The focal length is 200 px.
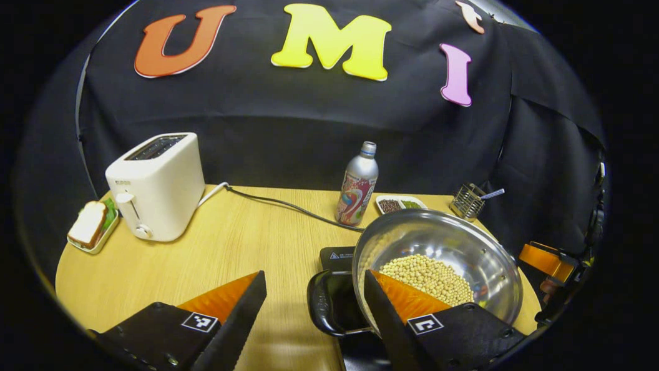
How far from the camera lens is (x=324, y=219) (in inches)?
13.59

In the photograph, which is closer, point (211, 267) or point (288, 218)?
point (211, 267)

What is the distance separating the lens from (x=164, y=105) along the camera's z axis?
312mm

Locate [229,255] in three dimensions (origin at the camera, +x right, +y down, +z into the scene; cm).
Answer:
(-13.9, 11.1, 23.8)

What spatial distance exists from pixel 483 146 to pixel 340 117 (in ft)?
1.990

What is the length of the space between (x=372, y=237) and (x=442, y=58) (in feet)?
2.253

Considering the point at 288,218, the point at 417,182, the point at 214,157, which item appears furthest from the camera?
the point at 417,182

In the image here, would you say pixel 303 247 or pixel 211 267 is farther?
pixel 303 247

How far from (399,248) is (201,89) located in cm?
52.1

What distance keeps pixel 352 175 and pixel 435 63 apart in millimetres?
550

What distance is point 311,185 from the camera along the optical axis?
541 millimetres

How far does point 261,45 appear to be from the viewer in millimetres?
329

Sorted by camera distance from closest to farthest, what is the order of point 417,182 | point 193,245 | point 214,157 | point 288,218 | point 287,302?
point 287,302 → point 193,245 → point 288,218 → point 214,157 → point 417,182

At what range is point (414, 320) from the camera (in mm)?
67

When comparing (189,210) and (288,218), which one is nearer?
(189,210)

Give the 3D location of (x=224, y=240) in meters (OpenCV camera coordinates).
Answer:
(-0.156, 0.092, 0.260)

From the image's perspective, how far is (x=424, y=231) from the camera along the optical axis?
26.1cm

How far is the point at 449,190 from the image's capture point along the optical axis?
26.80 inches

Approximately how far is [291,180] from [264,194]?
0.141 metres

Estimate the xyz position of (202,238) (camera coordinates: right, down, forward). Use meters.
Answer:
(-0.192, 0.091, 0.250)

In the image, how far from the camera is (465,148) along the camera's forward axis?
2.047 feet

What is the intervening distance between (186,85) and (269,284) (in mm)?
483

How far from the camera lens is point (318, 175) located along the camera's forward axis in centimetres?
53.3
